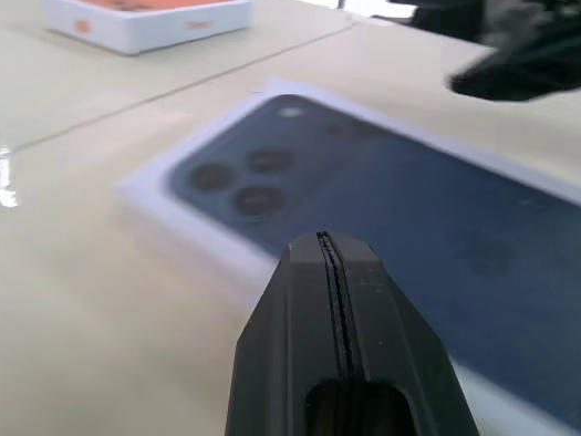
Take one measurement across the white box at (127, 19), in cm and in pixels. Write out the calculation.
Actual size ≈ 20.2 cm
Edges: (47, 25), (250, 12)
Size in pixels = √((250 - 47)² + (25 - 12)²) = 203 px
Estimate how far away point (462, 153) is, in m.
0.16
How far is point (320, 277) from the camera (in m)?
0.07
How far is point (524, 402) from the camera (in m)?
0.09
